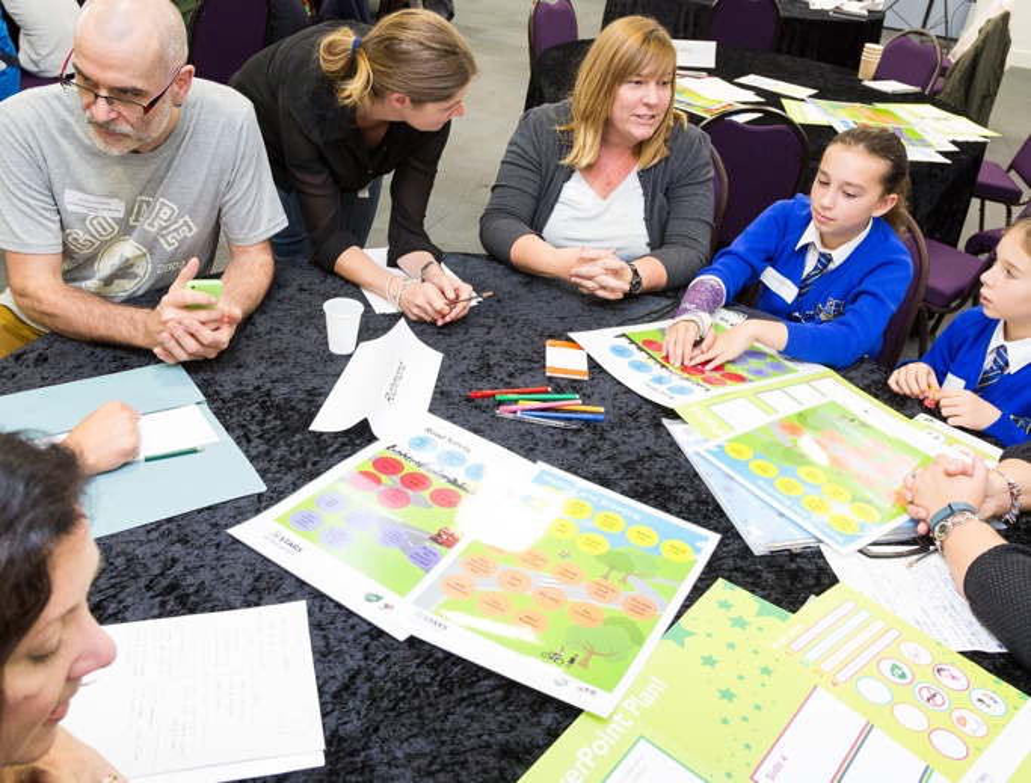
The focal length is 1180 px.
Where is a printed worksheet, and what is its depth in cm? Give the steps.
Pixel: (565, 590)
Opposite edges: (414, 629), (713, 548)
Size in the image = √((713 − 414)² + (629 − 548)²) = 310 px
Real size ≈ 37.7 cm
Depth = focal length × real size ÷ size in the image = 1180 × 37.7 ÷ 310 = 143.5 cm
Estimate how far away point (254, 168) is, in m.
2.065
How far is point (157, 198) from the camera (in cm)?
198.1
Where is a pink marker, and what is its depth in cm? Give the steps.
Pixel: (538, 406)
Opposite edges: (498, 411), (578, 402)
Size in the image = √((578 − 498)² + (411 − 402)²) = 81 px
Real size ≈ 11.9 cm
Depth = focal length × real size ÷ size in the image = 1180 × 11.9 ÷ 81 = 173.4 cm
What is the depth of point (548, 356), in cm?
186.7
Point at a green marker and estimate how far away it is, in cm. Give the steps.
Pixel: (533, 397)
Opposite edges: (494, 399), (578, 396)
Size in the image = √((578 − 494)² + (399 − 396)²) = 84 px
Real size ≈ 12.6 cm
Depth = focal length × real size ÷ size in the image = 1180 × 12.6 ÷ 84 = 177.0 cm
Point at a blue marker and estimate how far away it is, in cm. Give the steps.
Pixel: (560, 415)
Opposite edges: (517, 414), (604, 417)
Size in the image = √((604 − 517)² + (417 − 414)²) = 87 px
Real size ≈ 12.9 cm
Depth = focal length × real size ÷ size in the image = 1180 × 12.9 ÷ 87 = 175.0 cm
